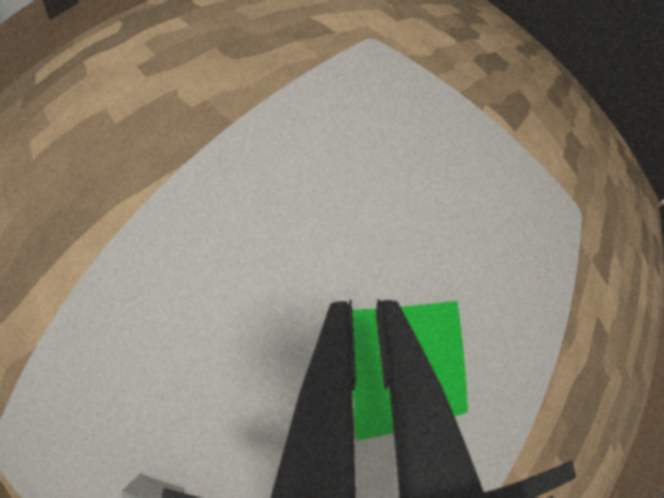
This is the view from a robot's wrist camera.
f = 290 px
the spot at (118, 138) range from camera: 17.9 centimeters
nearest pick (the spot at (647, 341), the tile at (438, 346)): the tile at (438, 346)
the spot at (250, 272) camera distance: 17.1 centimeters
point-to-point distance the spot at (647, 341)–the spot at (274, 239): 58.2 centimeters
